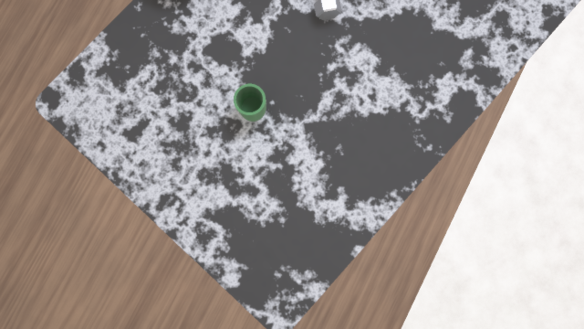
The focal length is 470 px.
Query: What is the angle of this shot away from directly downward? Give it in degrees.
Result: 7
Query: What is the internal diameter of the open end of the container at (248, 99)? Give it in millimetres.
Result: 27
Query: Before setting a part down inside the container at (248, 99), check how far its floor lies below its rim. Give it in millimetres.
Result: 35
